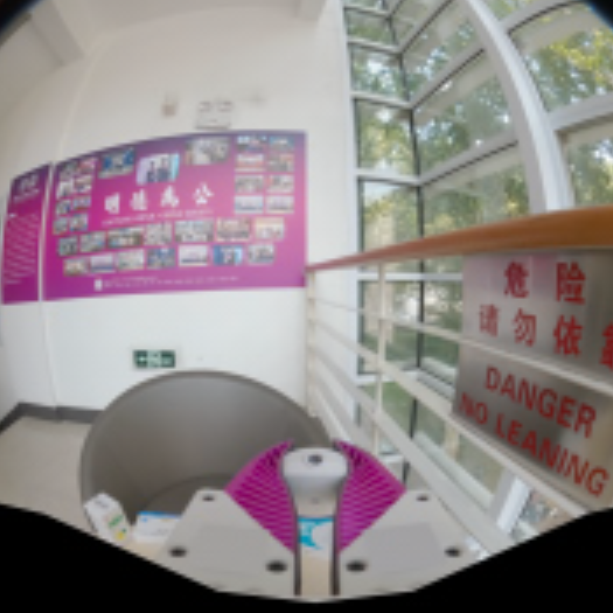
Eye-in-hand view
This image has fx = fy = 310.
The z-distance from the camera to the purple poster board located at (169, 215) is 1945mm.
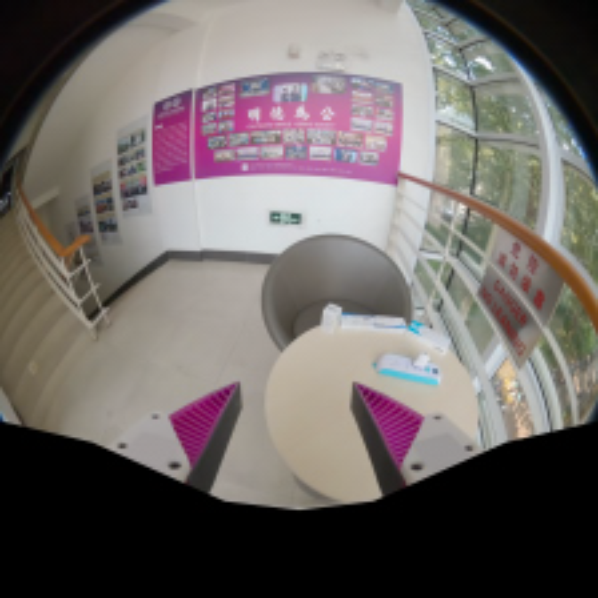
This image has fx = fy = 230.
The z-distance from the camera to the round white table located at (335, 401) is 515mm.
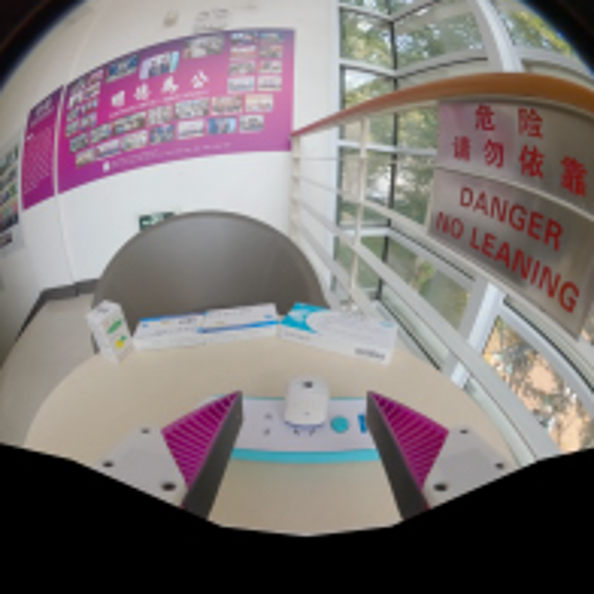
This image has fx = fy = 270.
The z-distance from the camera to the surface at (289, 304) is 917mm.
